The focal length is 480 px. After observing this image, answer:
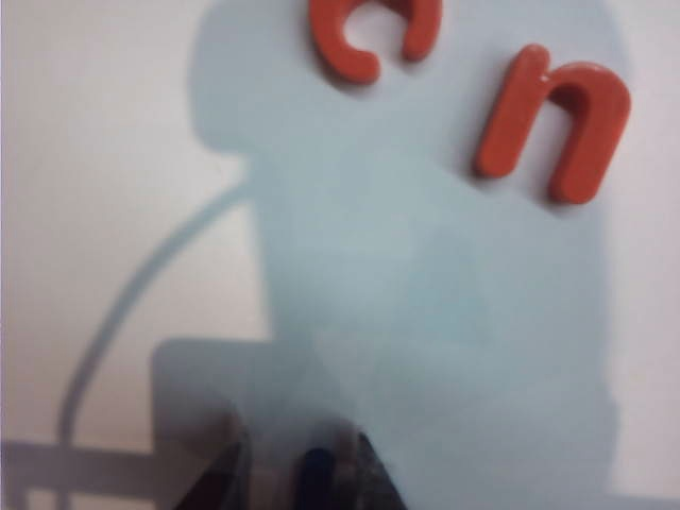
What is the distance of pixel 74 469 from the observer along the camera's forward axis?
0.374 ft

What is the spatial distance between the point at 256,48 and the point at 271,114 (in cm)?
1.2

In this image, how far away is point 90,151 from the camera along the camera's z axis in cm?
10.0

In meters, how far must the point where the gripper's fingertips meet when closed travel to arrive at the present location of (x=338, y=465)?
0.015

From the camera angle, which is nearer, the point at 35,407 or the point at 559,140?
the point at 559,140

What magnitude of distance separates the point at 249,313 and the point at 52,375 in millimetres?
49

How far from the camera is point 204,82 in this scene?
9.5cm

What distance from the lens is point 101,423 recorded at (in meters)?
0.111

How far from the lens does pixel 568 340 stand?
3.76 inches

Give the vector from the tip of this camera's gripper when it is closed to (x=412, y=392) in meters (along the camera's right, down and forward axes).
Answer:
(0.023, -0.008, 0.005)

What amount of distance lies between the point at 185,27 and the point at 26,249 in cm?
5.9

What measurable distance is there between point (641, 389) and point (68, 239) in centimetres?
12.2

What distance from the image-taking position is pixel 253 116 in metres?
0.095

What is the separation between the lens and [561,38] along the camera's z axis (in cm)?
8.7

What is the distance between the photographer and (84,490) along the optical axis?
0.376 ft

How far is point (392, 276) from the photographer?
9.7 centimetres

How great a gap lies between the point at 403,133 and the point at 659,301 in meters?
0.058

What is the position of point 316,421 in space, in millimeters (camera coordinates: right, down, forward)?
(-6, 36, 105)

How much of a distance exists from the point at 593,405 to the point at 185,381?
0.085 meters

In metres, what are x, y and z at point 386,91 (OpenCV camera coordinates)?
(0.008, -0.031, 0.092)

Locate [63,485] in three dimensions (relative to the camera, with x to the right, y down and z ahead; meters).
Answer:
(-0.067, 0.055, 0.115)

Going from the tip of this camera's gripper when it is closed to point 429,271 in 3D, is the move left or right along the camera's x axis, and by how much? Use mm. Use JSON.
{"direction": "right", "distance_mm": 26}

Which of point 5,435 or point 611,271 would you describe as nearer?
point 611,271
